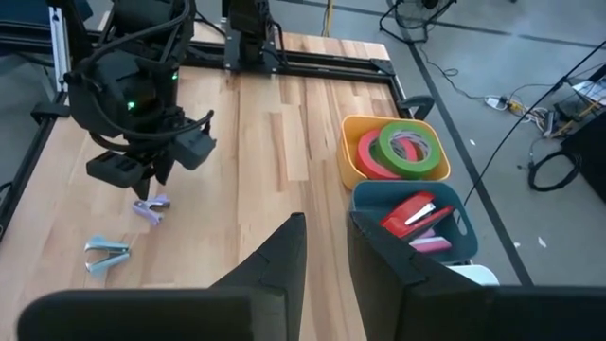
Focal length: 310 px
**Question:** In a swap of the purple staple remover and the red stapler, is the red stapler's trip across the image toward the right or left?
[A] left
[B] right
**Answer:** A

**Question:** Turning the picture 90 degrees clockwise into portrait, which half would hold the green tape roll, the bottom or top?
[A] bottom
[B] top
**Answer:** A

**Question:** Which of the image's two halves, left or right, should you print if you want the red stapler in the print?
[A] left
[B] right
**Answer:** B

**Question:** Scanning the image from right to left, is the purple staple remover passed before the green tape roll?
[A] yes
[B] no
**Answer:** B

